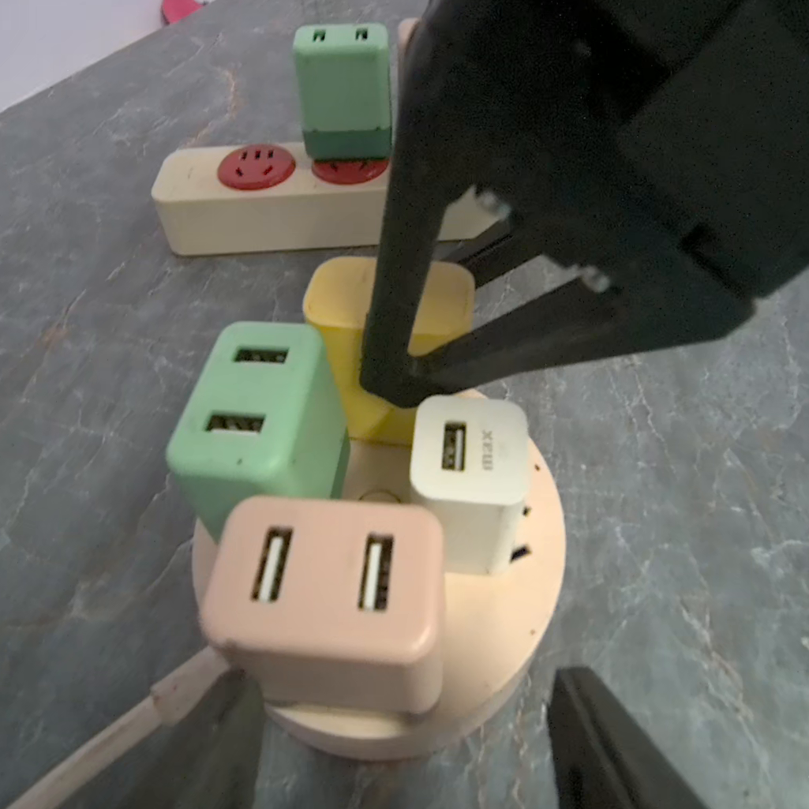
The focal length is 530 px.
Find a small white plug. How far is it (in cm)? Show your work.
Position in the image: (470, 459)
Edges: (463, 572), (475, 398)
Apparent size = sqrt((475 - 463)^2 + (572 - 398)^2) = 174 px
Actual size ≈ 3.7 cm
Distance from the camera = focal length * actual size / apparent size = 530 * 3.7 / 174 = 11.3 cm
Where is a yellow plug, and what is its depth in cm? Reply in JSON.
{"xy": [338, 292], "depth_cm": 12.6}
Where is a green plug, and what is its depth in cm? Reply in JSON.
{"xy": [260, 433], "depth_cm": 10.0}
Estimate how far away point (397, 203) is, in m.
0.085
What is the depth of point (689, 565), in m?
0.163
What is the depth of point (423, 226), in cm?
8.5
